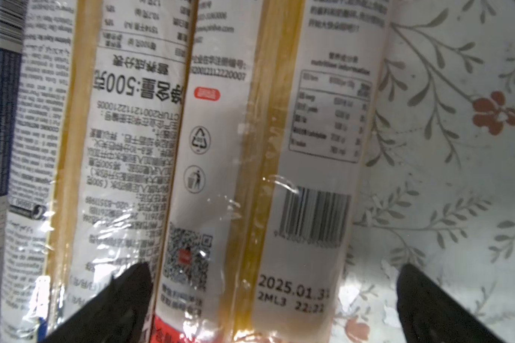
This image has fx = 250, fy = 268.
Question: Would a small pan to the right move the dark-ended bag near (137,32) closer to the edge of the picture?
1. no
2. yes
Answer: 2.

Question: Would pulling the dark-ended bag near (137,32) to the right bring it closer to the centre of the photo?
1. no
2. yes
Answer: 2.

